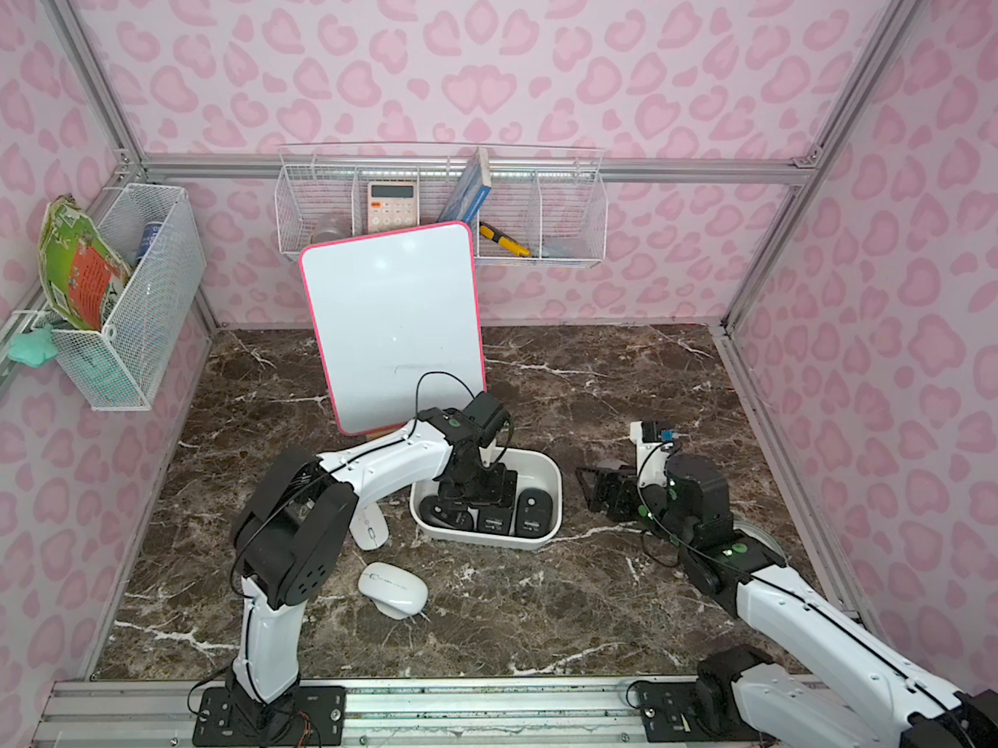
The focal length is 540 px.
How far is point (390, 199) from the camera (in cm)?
96.4
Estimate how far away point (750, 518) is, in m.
0.933
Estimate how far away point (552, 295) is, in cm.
121.4
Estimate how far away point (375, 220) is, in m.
0.971
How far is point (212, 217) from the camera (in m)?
1.070
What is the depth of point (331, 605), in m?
0.849
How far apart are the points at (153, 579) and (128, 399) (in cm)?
30.2
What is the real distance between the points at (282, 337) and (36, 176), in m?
0.543
